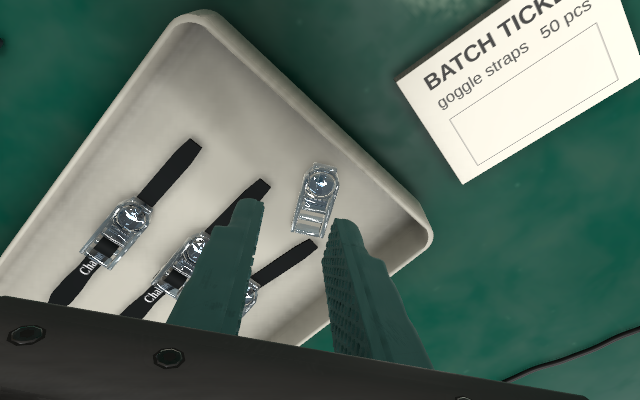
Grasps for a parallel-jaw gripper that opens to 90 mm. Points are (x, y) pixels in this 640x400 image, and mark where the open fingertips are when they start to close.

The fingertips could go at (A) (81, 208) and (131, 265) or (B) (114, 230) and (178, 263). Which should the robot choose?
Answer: A

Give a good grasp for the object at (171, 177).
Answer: [[101, 192], [172, 222]]

